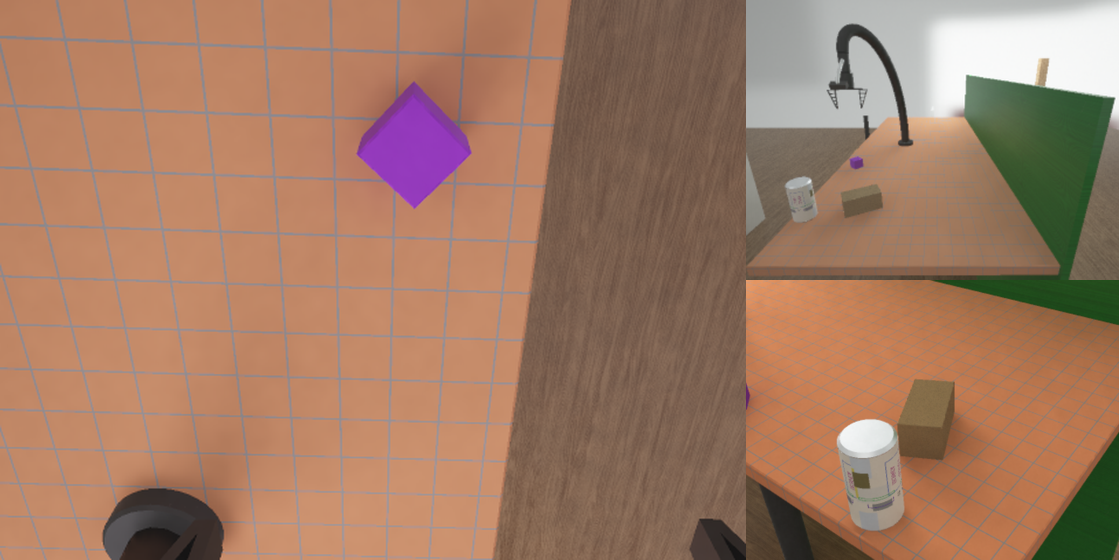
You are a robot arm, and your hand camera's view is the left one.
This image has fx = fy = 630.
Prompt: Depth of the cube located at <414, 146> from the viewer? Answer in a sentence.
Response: Relative to the camera, the cube located at <414, 146> sits at a depth of 323mm.

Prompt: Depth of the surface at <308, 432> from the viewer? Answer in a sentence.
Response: Relative to the camera, the surface at <308, 432> sits at a depth of 461mm.

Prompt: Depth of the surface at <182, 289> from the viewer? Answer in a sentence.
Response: Relative to the camera, the surface at <182, 289> sits at a depth of 416mm.

